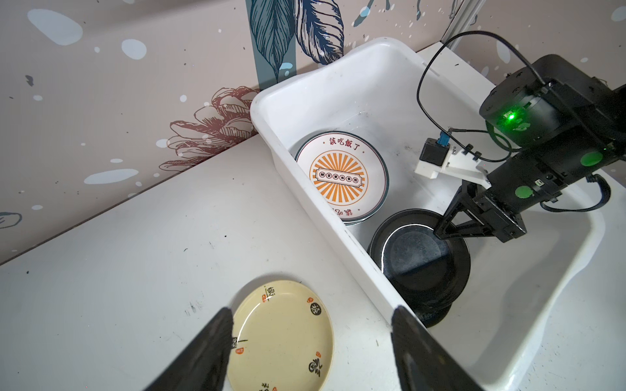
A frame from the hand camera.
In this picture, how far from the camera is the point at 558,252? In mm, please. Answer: about 289 mm
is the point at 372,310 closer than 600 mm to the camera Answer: yes
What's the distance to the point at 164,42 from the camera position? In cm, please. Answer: about 27.7 cm
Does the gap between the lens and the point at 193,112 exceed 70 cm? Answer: no
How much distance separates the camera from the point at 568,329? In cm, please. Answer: about 37.1 cm
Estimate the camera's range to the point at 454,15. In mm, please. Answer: about 648 mm
